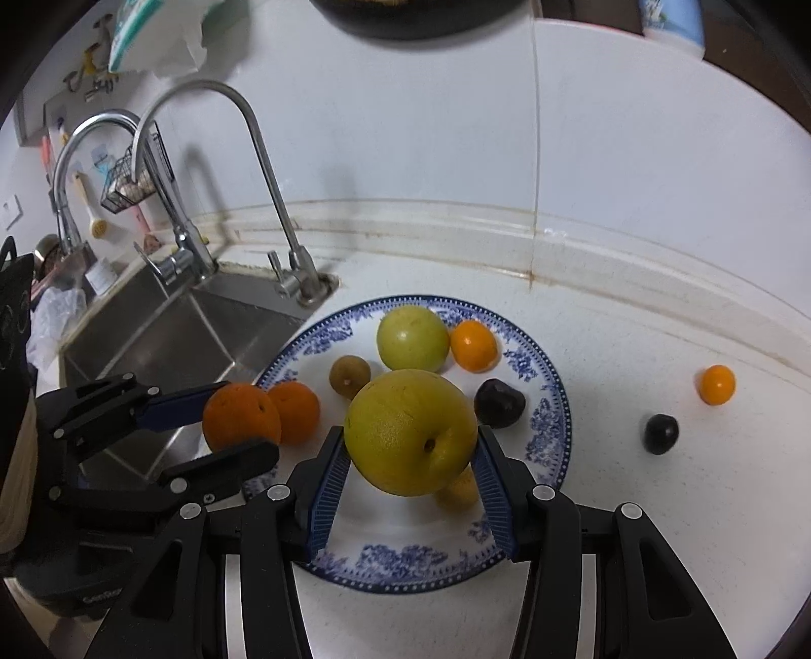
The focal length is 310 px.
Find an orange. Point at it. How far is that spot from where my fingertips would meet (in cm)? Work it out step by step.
Where the fingertips would meet: pixel (412, 435), depth ≈ 12.9 cm
Orange: pixel (474, 346), depth ≈ 19.5 cm
Ahead = object depth - fingertip depth = 19.5 - 12.9 = 6.6 cm
Right of the fingertips ≈ 4.0 cm
Down from the fingertips ≈ -3.8 cm
Total distance = √(ahead² + right² + down²) = √(6.6² + 4.0² + (-3.8)²) = 8.6 cm
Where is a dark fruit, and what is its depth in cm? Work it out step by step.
Pixel: (500, 406)
Opposite edges: (476, 393), (519, 418)
Size in pixels = √((519 - 476)² + (418 - 393)²) = 50 px
Real size ≈ 2.9 cm
Distance = focal length · real size / size in pixels = 310 · 2.9 / 50 = 18.0 cm
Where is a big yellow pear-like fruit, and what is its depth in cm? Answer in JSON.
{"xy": [409, 426], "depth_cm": 9.6}
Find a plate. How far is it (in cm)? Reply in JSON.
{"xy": [390, 543], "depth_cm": 13.9}
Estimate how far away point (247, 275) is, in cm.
40.9
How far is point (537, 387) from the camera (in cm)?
18.9
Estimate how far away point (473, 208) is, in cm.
27.7
